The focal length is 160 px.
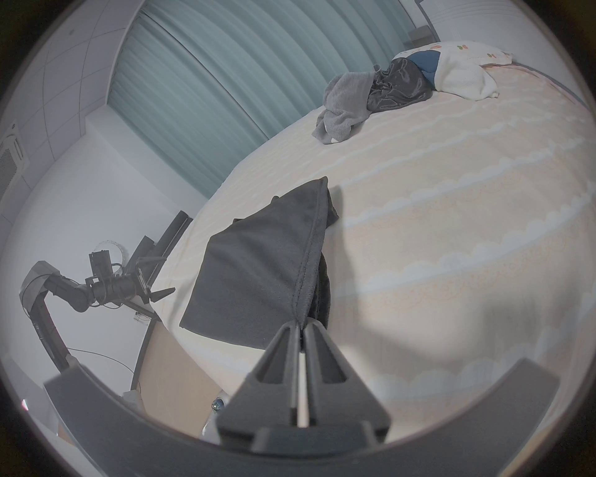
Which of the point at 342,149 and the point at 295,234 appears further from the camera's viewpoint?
the point at 342,149

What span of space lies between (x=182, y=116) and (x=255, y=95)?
0.986m

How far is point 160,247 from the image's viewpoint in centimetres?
180.1

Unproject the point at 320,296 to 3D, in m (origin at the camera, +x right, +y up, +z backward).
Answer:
(0.019, -0.048, -0.129)

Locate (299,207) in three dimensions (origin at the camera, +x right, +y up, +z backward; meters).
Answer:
(0.003, 0.040, -0.204)

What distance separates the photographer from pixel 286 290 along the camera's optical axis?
0.480 ft

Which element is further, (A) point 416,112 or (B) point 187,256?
(B) point 187,256

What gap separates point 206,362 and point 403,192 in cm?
32.6

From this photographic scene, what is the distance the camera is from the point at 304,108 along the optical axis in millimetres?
1192

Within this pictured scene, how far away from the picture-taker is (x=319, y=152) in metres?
0.349

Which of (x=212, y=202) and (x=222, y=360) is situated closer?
(x=222, y=360)

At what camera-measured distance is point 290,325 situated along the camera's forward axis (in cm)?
8.2

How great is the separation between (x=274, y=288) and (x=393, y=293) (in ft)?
0.356

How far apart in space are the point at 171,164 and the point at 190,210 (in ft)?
2.600

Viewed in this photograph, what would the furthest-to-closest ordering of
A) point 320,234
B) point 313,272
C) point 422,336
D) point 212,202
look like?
point 212,202 → point 320,234 → point 313,272 → point 422,336

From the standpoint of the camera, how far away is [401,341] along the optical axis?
8.1 cm

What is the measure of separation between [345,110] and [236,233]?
34.8 cm

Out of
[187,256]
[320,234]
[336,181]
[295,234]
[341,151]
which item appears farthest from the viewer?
[187,256]

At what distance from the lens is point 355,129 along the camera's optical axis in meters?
0.322

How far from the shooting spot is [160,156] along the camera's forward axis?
6.055ft

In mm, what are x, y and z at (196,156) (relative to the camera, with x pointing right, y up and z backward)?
(-1366, 1105, -1798)

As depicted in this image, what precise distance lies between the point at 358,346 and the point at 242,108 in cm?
186.5

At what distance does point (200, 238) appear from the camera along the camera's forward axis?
1.858 ft
